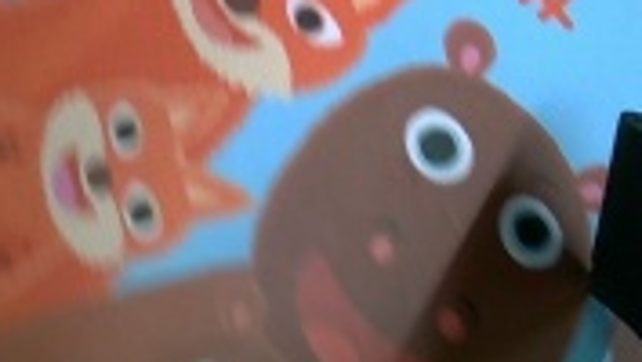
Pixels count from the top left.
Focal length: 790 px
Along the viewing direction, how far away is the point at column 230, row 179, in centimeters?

8.9

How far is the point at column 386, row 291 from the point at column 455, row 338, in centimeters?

1.0

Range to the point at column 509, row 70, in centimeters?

10.4

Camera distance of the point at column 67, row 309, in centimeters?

8.0

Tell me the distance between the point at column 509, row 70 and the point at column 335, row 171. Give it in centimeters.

2.8

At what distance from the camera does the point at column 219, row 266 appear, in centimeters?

8.7

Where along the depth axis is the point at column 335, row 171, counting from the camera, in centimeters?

9.3

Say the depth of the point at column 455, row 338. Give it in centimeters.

9.5

